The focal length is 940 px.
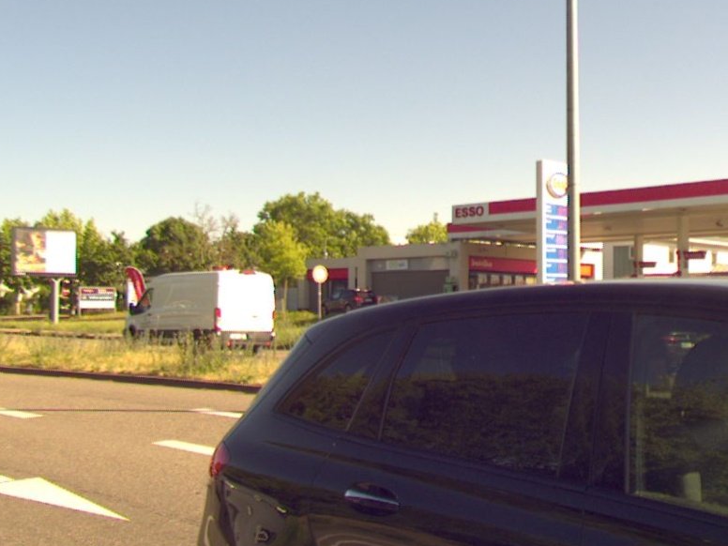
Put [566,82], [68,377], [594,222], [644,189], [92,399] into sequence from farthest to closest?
[594,222], [644,189], [68,377], [92,399], [566,82]

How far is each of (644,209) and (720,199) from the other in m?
3.62

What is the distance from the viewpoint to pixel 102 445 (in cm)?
984

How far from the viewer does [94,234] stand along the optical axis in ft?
249

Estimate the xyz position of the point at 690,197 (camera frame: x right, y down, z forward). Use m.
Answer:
(13.41, -3.04, 36.94)

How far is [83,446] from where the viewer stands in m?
9.80

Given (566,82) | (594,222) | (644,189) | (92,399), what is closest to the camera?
(566,82)

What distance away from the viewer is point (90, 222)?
3002 inches

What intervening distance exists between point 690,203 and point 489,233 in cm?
1822

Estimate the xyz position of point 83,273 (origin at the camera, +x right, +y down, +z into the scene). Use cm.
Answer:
(-2085, 6, 7506)

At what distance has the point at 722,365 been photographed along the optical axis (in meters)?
2.95

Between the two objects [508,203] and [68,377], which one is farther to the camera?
[508,203]

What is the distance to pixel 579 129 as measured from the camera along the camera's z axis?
1115 cm

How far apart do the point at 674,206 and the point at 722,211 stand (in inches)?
129

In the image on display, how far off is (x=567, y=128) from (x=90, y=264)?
6777cm

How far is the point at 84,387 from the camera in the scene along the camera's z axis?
16.5 meters

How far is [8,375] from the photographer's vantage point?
19.2 meters

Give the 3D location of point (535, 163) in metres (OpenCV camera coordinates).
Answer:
(6.07, -3.74, 32.29)

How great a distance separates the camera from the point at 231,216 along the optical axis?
5074 centimetres

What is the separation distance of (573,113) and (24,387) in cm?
1047

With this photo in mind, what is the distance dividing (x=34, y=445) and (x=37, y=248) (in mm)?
51420

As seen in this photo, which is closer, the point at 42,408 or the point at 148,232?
the point at 42,408
